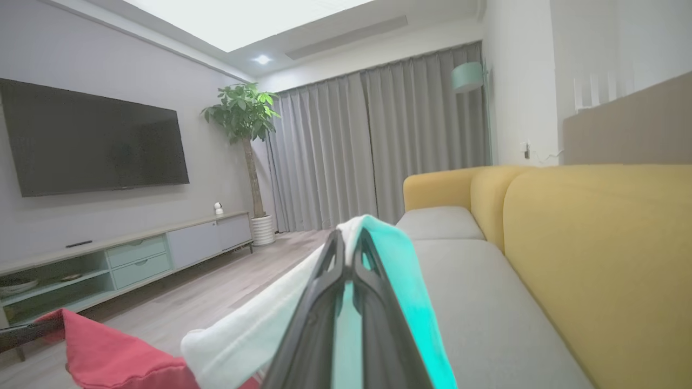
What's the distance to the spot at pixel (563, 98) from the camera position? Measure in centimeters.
126.8 centimeters

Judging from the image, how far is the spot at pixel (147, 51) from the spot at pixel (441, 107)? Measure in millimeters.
3212 millimeters

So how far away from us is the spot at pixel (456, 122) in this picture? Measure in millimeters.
3280 millimeters

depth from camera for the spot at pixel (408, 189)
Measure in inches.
107.9 inches

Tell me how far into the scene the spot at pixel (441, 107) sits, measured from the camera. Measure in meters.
3.302 meters

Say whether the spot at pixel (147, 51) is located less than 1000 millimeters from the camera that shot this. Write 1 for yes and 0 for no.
0

